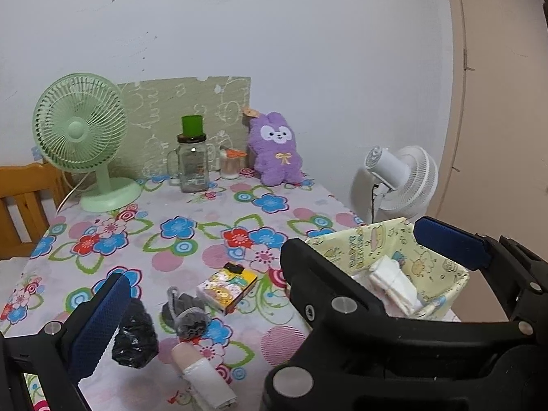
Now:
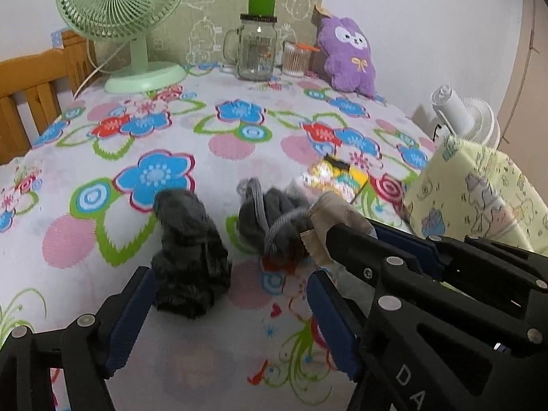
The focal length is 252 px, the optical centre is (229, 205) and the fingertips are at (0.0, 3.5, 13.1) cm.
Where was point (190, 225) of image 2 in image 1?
[131, 320]
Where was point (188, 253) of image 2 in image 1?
[130, 333]
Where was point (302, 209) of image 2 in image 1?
[194, 308]
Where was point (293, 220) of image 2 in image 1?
[186, 315]
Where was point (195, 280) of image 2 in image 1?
[135, 348]
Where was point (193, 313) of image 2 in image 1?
[135, 366]
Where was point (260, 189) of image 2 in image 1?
[171, 297]
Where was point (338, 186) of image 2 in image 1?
[229, 287]
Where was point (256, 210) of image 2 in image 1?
[170, 309]
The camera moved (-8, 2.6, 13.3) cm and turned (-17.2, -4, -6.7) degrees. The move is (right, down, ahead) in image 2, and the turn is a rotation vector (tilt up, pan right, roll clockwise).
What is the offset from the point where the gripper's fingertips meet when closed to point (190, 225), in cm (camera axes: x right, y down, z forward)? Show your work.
Same point in image 1: (131, 320)
Lens distortion: too large to triangulate
Depth by eye ~ 15.5 cm
Right of the camera = (x - centre x) * depth / focal length = (190 - 229) * 15.5 / 252 = -2.4 cm
Down from the camera = (y - centre y) * depth / focal length = (225 - 205) * 15.5 / 252 = 1.2 cm
Offset = (right, down, depth) - fingertips = (-2.4, 1.2, 15.5) - (0.0, 3.5, 13.1) = (-2.4, -2.3, 2.4) cm
Would closing now pinch that exact spot? no
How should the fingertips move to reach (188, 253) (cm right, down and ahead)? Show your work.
Same point in image 1: (130, 333)
Lens distortion: too large to triangulate
Depth by eye ~ 14.6 cm
Right of the camera = (x - centre x) * depth / focal length = (188 - 229) * 14.6 / 252 = -2.4 cm
Down from the camera = (y - centre y) * depth / focal length = (253 - 205) * 14.6 / 252 = 2.8 cm
Offset = (right, down, depth) - fingertips = (-2.4, 2.8, 14.6) - (0.0, 3.5, 13.1) = (-2.4, -0.7, 1.5) cm
Would closing now pinch that exact spot? no
